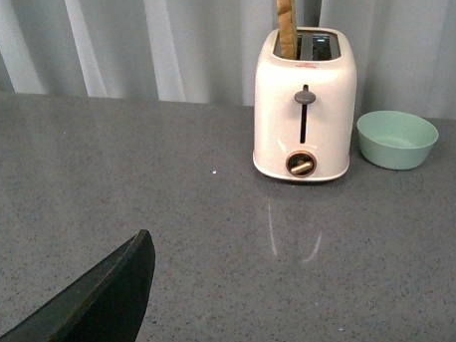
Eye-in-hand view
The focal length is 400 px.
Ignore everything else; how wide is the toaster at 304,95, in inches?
It measures about 4.8 in.

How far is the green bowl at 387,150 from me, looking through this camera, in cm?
Looks like 55.6 cm.

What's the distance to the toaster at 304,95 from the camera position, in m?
I'd estimate 0.451 m.

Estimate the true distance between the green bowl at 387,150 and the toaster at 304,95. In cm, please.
They're about 17.4 cm apart.

